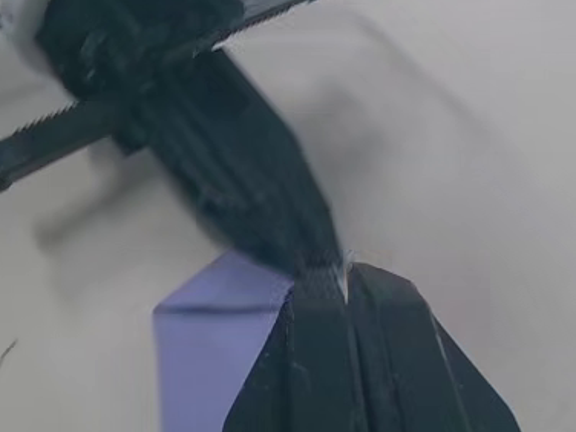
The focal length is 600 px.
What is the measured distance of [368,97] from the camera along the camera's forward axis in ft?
0.788

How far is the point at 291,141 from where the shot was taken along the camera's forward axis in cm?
16.9

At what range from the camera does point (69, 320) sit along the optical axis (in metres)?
0.183

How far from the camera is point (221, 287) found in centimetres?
17.7

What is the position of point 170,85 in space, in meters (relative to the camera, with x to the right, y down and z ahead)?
(-0.032, -0.036, 0.163)

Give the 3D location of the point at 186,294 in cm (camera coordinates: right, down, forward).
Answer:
(-3.0, 2.3, 17.9)

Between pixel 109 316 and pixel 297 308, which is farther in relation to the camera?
pixel 109 316

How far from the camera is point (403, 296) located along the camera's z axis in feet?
0.266

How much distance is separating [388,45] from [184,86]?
125 mm

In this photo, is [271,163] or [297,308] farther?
[271,163]

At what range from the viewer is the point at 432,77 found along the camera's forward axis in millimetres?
244

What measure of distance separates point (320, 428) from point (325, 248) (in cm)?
9.6

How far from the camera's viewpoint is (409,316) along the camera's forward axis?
7.7 cm

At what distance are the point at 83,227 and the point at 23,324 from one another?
0.120 ft

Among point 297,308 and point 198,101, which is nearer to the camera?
point 297,308

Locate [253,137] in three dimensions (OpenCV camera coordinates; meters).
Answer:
(-0.009, -0.021, 0.164)

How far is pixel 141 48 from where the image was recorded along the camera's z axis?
0.151 m

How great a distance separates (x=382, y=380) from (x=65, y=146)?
125mm

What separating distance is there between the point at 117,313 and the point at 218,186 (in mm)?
55

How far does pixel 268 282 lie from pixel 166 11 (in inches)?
3.08

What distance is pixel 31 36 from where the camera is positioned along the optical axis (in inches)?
6.62
